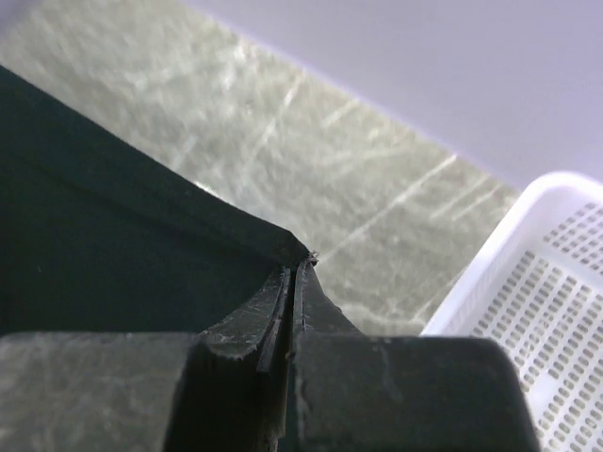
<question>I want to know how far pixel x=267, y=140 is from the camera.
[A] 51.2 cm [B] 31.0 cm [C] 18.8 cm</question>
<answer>[A] 51.2 cm</answer>
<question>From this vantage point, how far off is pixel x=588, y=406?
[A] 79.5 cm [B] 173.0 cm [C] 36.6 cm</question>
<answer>[C] 36.6 cm</answer>
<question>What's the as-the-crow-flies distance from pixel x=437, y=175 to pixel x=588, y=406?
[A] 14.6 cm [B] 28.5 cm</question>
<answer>[B] 28.5 cm</answer>
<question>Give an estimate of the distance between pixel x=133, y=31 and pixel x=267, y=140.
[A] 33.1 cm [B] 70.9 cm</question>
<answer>[A] 33.1 cm</answer>
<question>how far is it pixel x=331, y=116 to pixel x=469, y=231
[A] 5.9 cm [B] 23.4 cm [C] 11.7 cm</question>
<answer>[B] 23.4 cm</answer>
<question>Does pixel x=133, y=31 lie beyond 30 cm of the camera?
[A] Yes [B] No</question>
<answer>[A] Yes</answer>
